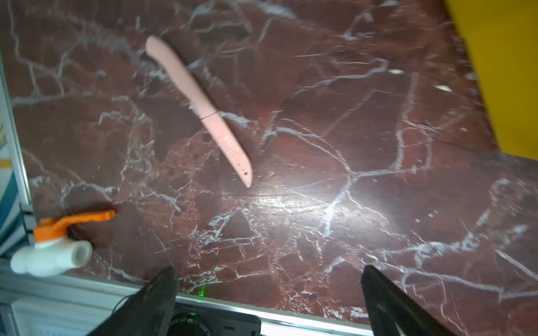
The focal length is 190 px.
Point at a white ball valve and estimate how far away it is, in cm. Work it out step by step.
Location: (52, 247)
Opposite edges: (59, 218), (67, 270)
Size in the image = √((67 − 59)² + (270 − 218)²) = 53 px
Actual size ≈ 6.3 cm
Depth = focal length × actual size / size in the image = 190 × 6.3 / 53 = 22.6 cm
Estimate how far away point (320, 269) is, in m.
0.25
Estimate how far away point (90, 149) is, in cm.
22.5
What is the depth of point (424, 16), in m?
0.17
